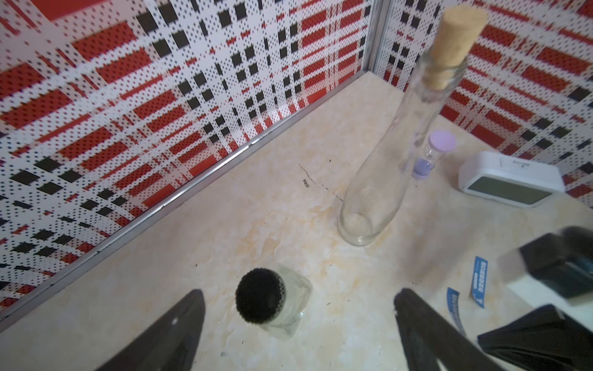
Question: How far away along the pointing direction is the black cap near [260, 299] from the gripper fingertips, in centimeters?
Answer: 1.7 cm

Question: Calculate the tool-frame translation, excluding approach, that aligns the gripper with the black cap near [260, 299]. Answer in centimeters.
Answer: left 2.3 cm, down 2.2 cm

